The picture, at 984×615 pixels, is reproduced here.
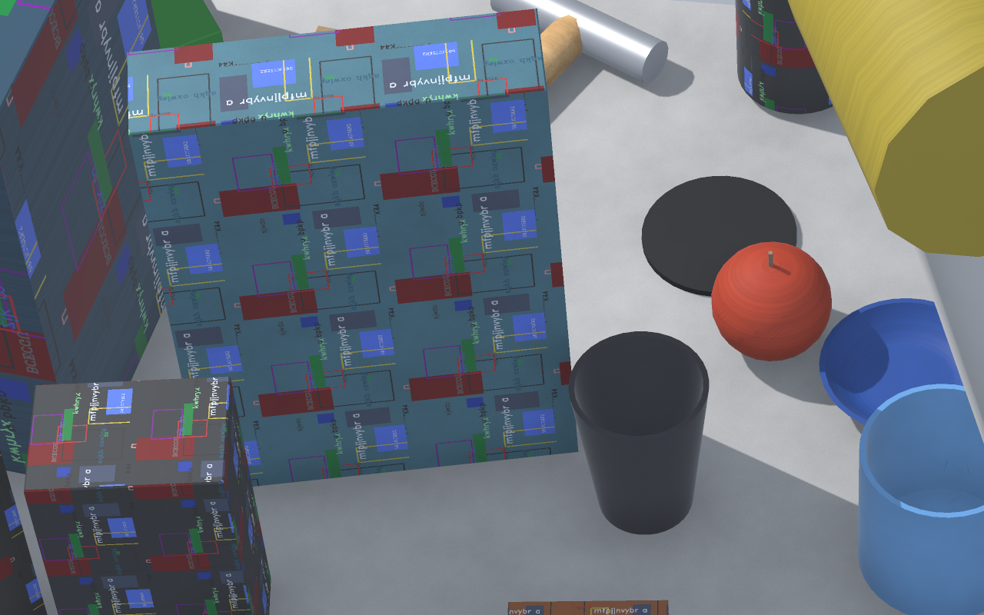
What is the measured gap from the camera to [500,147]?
1721mm

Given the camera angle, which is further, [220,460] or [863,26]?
[220,460]

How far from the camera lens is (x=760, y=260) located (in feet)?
6.257

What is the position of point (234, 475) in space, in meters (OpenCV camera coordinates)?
(-0.126, 0.082, 1.739)

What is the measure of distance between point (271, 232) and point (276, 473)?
19.2 centimetres

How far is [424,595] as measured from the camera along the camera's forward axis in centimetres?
185.3

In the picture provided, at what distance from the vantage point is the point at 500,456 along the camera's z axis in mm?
1904

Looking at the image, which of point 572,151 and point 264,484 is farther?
point 572,151

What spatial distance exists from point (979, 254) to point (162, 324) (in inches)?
30.86

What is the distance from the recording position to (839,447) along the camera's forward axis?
6.222 ft

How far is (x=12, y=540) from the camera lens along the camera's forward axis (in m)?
1.797

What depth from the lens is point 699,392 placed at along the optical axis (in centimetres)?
182.6

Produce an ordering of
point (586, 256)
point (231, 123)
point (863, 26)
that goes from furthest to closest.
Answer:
point (586, 256) → point (231, 123) → point (863, 26)

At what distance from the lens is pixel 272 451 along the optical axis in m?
1.885

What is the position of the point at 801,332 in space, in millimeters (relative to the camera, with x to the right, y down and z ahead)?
(165, 13, 1903)

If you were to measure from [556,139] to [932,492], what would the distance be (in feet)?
1.092

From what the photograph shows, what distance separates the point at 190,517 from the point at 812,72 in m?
0.505
